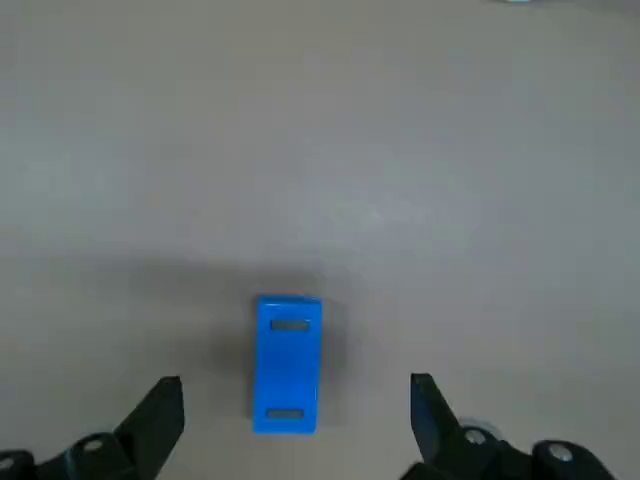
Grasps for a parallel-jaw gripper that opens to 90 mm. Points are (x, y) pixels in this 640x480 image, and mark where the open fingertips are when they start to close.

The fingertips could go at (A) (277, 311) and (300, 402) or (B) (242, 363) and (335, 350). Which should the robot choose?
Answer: B

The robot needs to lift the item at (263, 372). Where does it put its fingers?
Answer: [[246, 357], [330, 360]]

